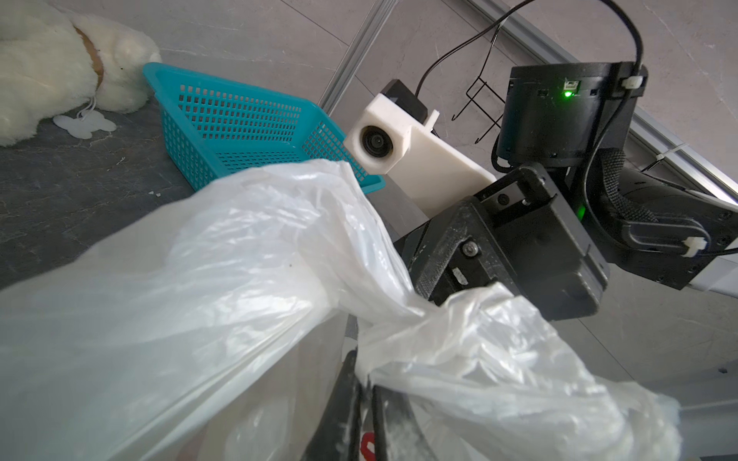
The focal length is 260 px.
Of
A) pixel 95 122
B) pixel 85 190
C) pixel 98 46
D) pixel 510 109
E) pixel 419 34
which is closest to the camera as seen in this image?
pixel 510 109

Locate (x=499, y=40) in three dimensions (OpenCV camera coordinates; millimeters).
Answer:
(290, -373, 572)

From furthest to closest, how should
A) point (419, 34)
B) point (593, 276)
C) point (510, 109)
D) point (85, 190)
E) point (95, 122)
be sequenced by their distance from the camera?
point (419, 34) > point (95, 122) > point (85, 190) > point (510, 109) > point (593, 276)

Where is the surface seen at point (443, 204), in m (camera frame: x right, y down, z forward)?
(0.048, -0.009, 0.165)

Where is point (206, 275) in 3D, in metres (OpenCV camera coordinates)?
(-0.038, 0.012, 0.060)

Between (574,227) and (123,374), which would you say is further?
(574,227)

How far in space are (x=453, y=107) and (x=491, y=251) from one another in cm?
60.2

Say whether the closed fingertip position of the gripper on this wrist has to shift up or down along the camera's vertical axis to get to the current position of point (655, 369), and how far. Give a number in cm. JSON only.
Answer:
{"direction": "down", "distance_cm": 23.7}

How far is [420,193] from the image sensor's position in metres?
0.17

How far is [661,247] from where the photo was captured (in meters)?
0.16

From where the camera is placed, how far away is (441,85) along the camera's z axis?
65.0cm

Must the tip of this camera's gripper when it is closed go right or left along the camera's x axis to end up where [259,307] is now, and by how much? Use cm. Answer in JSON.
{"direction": "left", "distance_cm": 2.8}

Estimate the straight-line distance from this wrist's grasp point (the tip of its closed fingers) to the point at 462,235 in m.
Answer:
0.07

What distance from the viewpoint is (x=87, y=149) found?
1.045 ft

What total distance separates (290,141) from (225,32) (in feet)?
0.72

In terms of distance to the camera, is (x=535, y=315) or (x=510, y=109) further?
(x=510, y=109)

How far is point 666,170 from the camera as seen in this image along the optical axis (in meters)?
0.48

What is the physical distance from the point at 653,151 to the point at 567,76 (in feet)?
1.72

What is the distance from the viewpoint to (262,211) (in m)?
0.07

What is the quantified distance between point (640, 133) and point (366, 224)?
0.65m

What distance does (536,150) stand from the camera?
0.17m

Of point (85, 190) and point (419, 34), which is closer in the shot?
point (85, 190)

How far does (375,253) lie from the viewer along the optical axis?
0.258 ft

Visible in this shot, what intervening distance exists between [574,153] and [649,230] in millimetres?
64

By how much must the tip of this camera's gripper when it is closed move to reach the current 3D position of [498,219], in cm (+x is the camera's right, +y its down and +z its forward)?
(7.0, -5.1, 4.3)

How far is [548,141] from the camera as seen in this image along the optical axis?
0.533 feet
